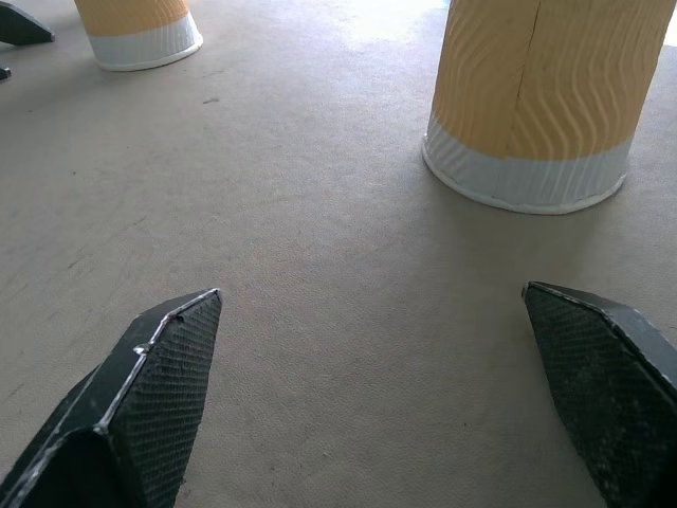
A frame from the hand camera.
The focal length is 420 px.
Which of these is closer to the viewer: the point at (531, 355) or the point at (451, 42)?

The point at (531, 355).

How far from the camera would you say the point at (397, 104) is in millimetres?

191 millimeters.

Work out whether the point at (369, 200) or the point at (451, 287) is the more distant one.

The point at (369, 200).

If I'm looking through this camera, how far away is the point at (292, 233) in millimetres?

137 millimeters.

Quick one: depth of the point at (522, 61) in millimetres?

111 millimeters.

